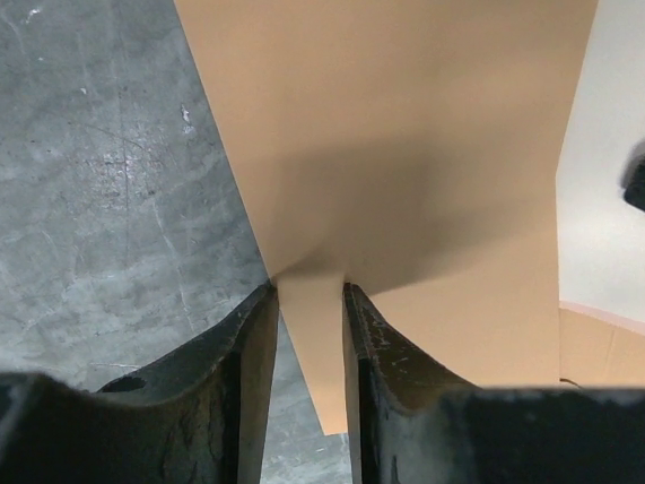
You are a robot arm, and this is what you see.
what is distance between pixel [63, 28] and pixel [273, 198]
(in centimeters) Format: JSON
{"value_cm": 6.1}
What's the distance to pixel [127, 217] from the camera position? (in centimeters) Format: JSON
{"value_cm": 13.2}
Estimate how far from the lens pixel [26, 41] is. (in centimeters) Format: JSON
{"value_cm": 10.4}
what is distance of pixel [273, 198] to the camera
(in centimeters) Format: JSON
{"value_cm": 13.0}
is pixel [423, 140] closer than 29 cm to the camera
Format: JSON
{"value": true}
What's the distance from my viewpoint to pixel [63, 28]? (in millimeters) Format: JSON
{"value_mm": 103}
